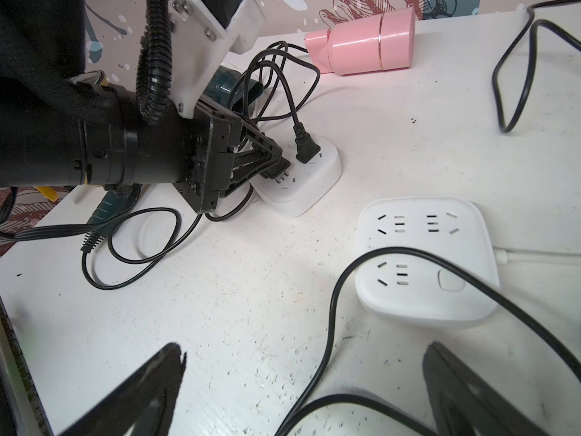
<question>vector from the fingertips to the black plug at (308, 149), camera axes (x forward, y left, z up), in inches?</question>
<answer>[7.1, -0.2, 4.7]</answer>
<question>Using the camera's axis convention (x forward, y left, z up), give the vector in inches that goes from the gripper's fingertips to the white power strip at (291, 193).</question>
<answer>[6.6, 0.5, 2.9]</answer>
